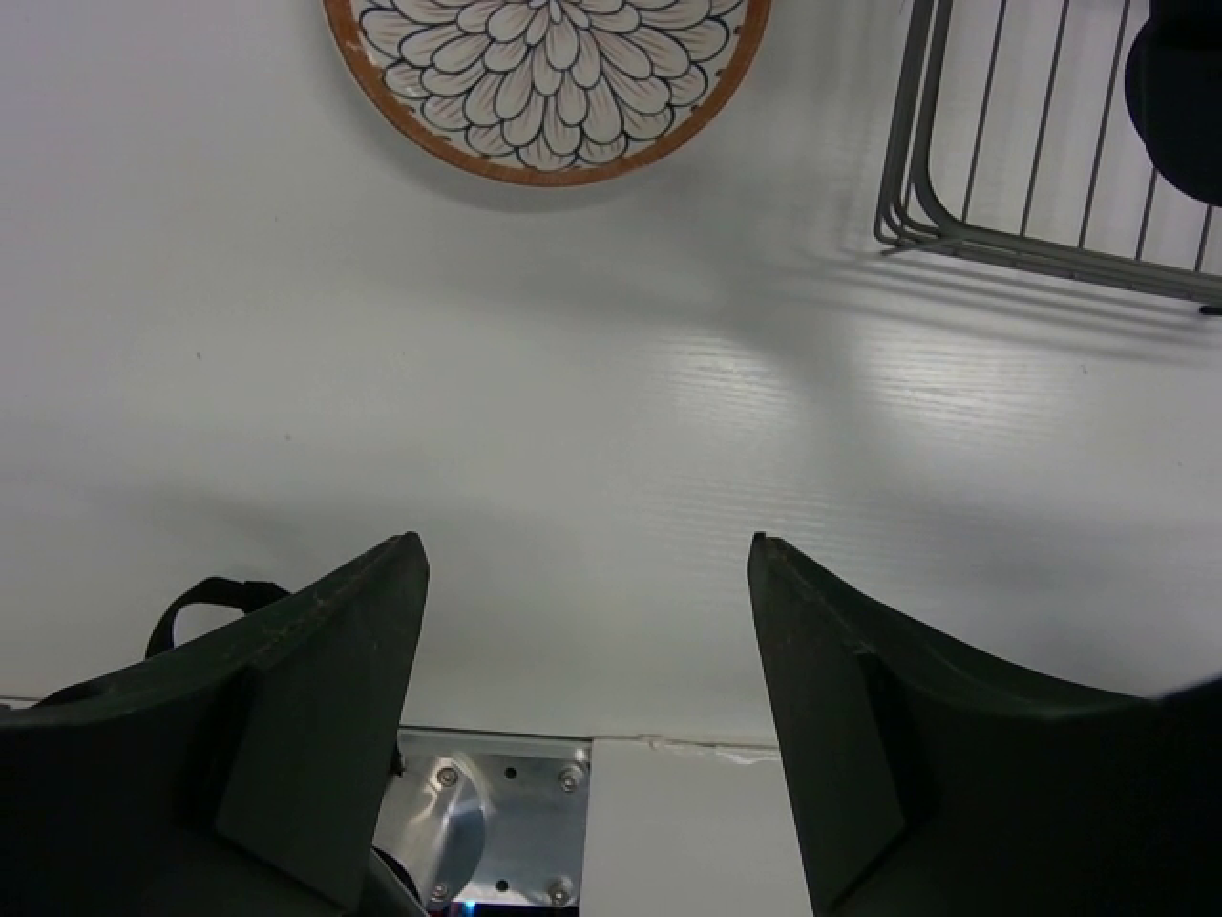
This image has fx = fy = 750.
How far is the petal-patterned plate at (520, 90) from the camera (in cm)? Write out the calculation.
Actual size: about 16.5 cm
Edges: (367, 92), (732, 92)
Size in the image = 732 - 367 = 365 px
Depth = focal length * actual size / size in the image = 750 * 16.5 / 365 = 33.9 cm
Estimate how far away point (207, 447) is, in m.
0.37
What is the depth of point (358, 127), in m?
0.37
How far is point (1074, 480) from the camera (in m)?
0.39
